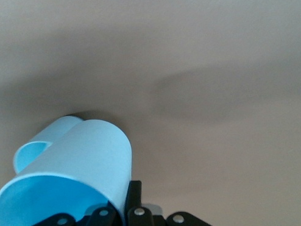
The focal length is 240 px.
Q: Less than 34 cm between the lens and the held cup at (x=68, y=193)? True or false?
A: True
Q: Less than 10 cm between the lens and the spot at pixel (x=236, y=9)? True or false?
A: False
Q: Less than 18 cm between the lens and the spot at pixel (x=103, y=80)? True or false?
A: False
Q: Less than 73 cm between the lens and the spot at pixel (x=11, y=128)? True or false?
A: True
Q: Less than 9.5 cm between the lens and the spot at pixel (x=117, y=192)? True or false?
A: False
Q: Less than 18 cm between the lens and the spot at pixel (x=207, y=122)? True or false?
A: False
